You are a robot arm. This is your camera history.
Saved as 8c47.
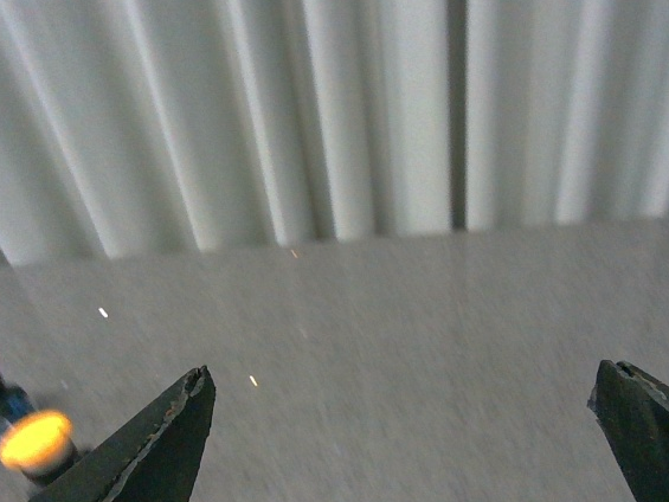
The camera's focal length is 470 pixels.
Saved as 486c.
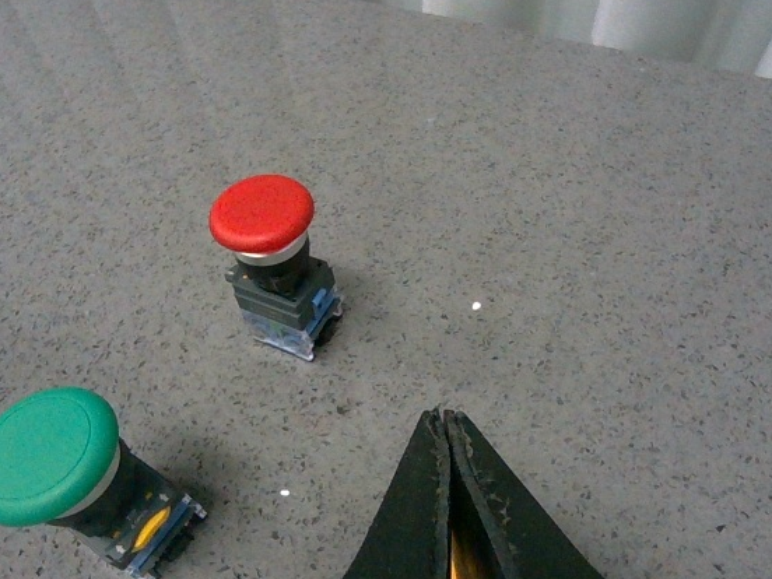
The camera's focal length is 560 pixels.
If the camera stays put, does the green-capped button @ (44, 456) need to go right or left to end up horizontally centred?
Right.
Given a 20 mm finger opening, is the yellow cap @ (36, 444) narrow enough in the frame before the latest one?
No.
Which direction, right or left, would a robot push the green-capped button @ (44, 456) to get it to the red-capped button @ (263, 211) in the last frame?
Right.
